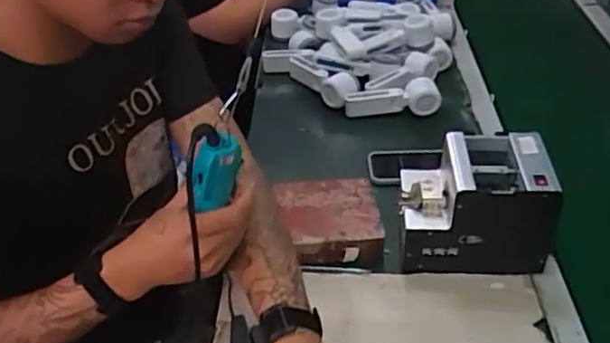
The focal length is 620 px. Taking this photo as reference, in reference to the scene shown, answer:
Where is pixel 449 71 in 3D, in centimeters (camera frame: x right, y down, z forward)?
(27.0, -18.5, 116.1)

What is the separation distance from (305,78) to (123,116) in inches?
19.85

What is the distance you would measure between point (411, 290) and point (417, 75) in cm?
45.4

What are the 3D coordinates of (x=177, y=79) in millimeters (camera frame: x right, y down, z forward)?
(-151, -110, 734)

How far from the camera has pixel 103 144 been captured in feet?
2.23

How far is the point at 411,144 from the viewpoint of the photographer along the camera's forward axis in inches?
40.72

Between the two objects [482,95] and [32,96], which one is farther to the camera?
[482,95]

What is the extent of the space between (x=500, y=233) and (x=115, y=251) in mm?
451

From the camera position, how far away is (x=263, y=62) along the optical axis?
118.9 cm

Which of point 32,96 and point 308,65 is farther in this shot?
point 308,65

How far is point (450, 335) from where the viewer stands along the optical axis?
2.430ft

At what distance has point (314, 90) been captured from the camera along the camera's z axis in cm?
112.7

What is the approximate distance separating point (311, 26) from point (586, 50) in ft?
2.60

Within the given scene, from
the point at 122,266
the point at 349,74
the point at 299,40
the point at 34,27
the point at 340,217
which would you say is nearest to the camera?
the point at 34,27

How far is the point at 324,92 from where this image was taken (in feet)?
3.62

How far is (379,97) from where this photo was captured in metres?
1.08

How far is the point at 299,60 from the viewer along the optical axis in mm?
1156

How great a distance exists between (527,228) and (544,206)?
3.6cm

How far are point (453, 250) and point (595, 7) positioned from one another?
35.10 inches

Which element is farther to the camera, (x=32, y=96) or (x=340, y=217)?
(x=340, y=217)

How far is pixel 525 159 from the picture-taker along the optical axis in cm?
78.3

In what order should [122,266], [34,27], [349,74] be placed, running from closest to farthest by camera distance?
[34,27]
[122,266]
[349,74]

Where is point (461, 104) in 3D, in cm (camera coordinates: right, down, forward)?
(27.5, -11.8, 109.8)
